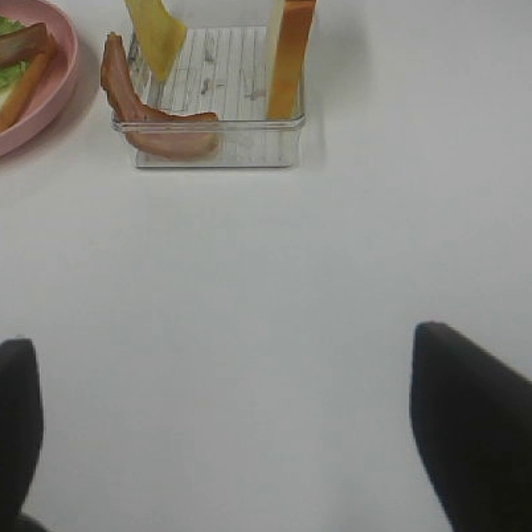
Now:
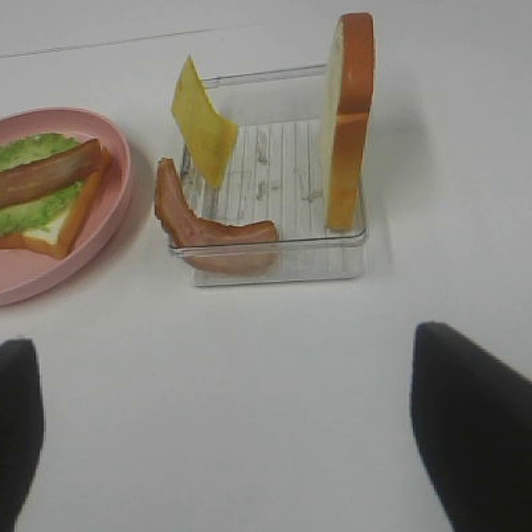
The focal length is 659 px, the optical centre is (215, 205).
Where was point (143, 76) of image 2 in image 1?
out of view
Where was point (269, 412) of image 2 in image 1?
[200, 277]
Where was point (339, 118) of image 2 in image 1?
[287, 4]
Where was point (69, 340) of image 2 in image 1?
[7, 210]
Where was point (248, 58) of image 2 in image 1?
out of view
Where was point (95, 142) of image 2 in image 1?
[42, 25]
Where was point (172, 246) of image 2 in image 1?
[116, 121]
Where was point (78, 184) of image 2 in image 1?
[23, 64]
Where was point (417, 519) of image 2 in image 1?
[329, 367]
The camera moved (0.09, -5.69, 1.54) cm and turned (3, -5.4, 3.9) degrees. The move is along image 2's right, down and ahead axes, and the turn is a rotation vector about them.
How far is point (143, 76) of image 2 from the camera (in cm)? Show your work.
In image 1: out of view, so can't triangulate
Depth by eye ≈ 65.0 cm
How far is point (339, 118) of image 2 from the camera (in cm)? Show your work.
In image 1: (287, 4)
Lens distortion: small
Corrected for the turn = (287, 4) rotated by (-3, 5.4, -3.9) degrees = (336, 32)
Shift in y = 32 - 118 = -86 px
Pixels from centre = 32 - 205 = -173 px
Depth = (focal length × move down - pixels from centre × move ahead) / shift = (659 × (-5.69) - (-173) × 1.54) / (-86) = (-3749.71 - (-266.42)) / (-86) = -3483.29 / (-86) = 40.5 cm
